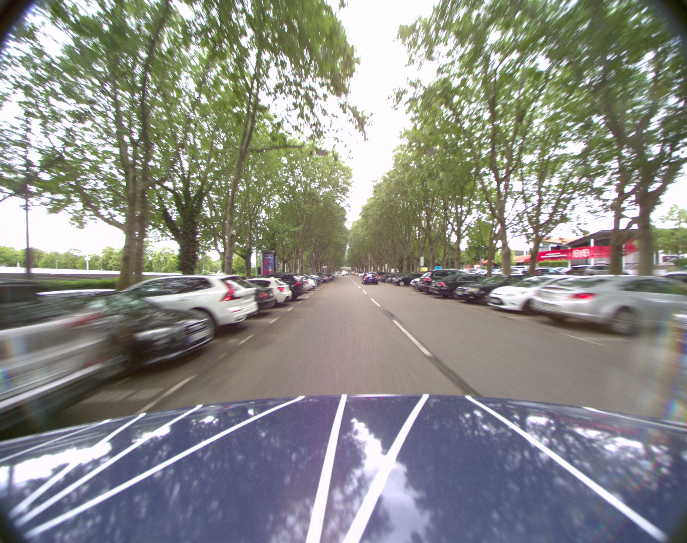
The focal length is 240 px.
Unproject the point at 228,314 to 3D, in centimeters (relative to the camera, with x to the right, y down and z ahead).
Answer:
(-289, 99, 601)

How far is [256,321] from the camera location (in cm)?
882

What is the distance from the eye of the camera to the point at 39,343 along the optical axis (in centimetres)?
216

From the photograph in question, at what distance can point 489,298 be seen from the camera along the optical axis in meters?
11.1

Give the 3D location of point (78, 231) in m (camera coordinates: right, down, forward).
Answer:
(-23.54, -3.82, 21.35)

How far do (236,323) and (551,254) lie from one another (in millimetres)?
59948

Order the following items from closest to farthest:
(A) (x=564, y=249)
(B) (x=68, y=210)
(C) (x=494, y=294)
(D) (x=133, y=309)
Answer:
(D) (x=133, y=309) < (C) (x=494, y=294) < (B) (x=68, y=210) < (A) (x=564, y=249)

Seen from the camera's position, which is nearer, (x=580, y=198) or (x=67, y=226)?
(x=67, y=226)

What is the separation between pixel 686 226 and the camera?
28.3m

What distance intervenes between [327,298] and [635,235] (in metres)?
13.6

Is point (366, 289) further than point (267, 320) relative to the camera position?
Yes

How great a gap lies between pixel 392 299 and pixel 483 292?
15.9 ft

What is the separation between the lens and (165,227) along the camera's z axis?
24.8 m

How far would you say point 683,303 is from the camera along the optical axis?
583 cm

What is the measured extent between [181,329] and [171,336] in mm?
318

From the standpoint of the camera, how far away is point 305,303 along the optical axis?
1325 cm

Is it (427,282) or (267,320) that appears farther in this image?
(427,282)

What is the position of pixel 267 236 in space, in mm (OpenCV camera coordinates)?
(-16453, -8074, 51104)

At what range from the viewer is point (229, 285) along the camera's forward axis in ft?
21.8

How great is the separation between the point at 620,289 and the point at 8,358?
10.4m

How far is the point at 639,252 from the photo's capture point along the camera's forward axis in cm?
856

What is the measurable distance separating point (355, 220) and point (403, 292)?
60.5 meters

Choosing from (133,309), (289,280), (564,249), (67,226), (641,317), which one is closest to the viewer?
(133,309)
